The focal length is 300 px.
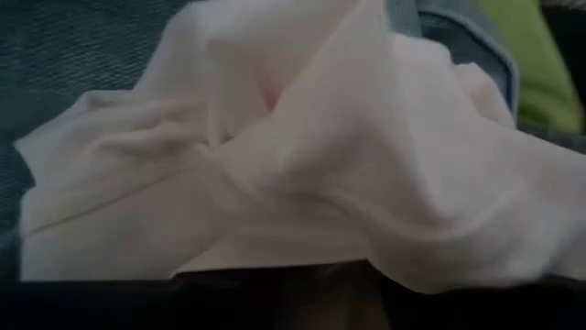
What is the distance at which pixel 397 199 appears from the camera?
0.219ft

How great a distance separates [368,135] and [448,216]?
0.024m

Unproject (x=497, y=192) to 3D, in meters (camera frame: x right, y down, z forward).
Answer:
(0.047, 0.006, 0.067)

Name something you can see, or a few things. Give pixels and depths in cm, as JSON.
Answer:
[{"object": "pale pink-white garment", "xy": [302, 165], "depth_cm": 7.1}]

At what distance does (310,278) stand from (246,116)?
0.166ft

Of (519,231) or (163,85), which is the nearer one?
(519,231)

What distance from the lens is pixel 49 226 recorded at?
91mm

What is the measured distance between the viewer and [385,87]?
69 mm

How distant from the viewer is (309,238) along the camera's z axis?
76mm

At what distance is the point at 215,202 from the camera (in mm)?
82

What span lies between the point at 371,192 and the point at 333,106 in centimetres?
2.2

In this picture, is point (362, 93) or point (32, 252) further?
point (32, 252)

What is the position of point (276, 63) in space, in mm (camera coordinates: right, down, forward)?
(-5, -29, 84)

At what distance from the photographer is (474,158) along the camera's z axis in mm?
71

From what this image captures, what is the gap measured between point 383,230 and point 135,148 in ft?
0.251

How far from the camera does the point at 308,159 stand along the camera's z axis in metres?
0.071

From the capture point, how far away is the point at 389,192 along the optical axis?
6.7 centimetres
